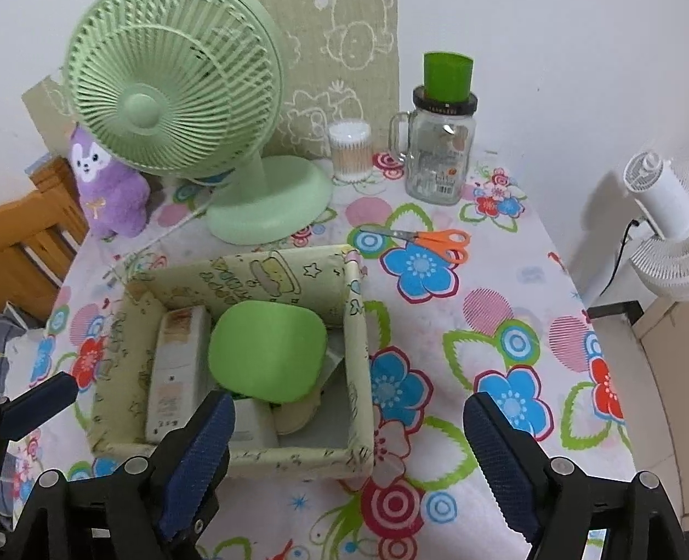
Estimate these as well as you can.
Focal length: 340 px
How far into the scene is the surface at (x=416, y=444), counting from the camera? Tell me briefly.
Answer: Looks like 244 millimetres.
distance from camera to the cotton-swab tub at (x=349, y=150)? Tell me briefly.
Answer: Estimated at 414 millimetres.
The green desk fan at (x=170, y=89) is how far from the camera? Tell me briefly.
Answer: Its depth is about 197 millimetres.
Could you work out the distance between the green desk fan at (x=170, y=89) and the cotton-swab tub at (x=349, y=150)? Tell me briefly.
Answer: Around 256 millimetres, point to point.
Estimate the distance that separates the purple plush toy at (x=104, y=188) and the orange-handled scissors at (x=430, y=243). Tell me briefly.
Answer: Straight line: 446 millimetres.
Is the purple plush toy at (x=104, y=188) farther from the camera than the surface at (x=609, y=150), or is it the other way around? Tell me briefly.
Answer: It would be the surface at (x=609, y=150).
